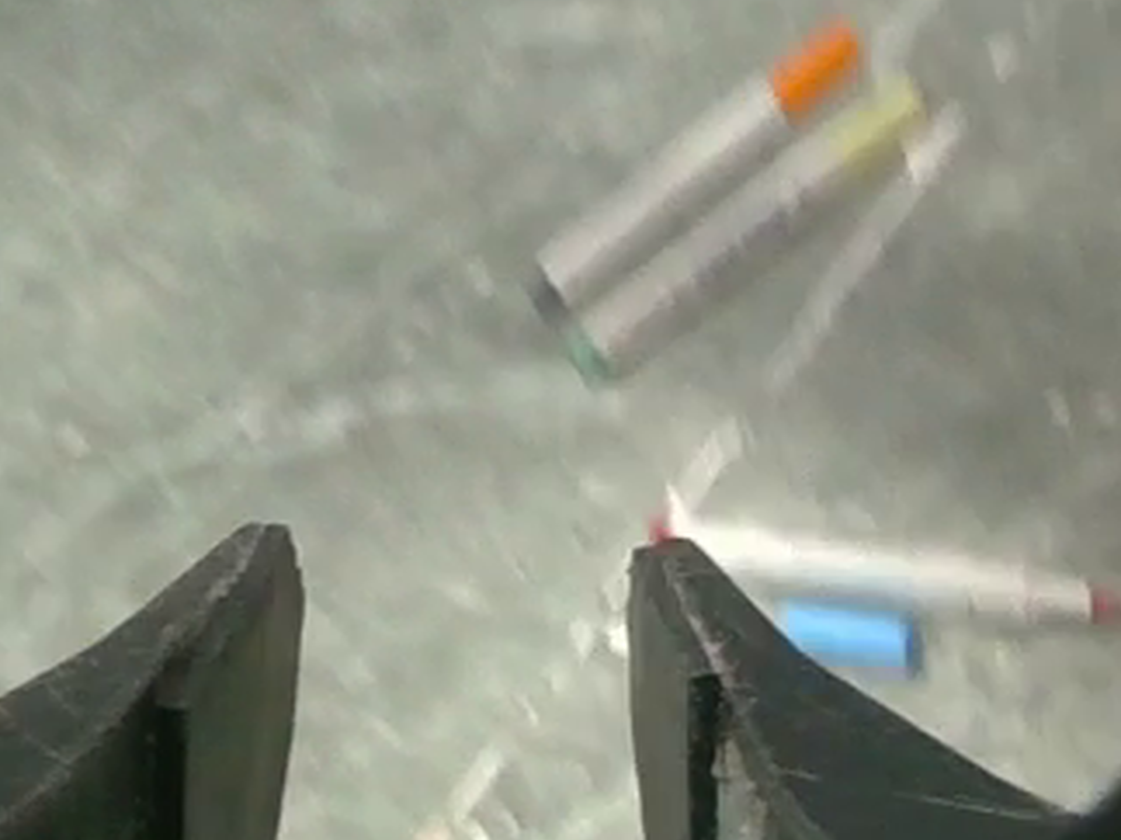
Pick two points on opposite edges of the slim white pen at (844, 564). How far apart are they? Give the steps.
Physical size ~ 11.5 cm
Opposite edges: (653, 527), (1119, 619)
Size in the image = sqrt((1119 - 653)**2 + (619 - 527)**2) = 475 px
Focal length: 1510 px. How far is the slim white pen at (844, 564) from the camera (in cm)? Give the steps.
Depth = focal length * physical size / size in the image = 1510 * 11.5 / 475 = 36.6 cm
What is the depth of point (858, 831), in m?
0.073
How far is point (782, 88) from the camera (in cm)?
44.5
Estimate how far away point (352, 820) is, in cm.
38.3
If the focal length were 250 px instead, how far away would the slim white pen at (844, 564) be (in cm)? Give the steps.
Depth = focal length * physical size / size in the image = 250 * 11.5 / 475 = 6.1 cm
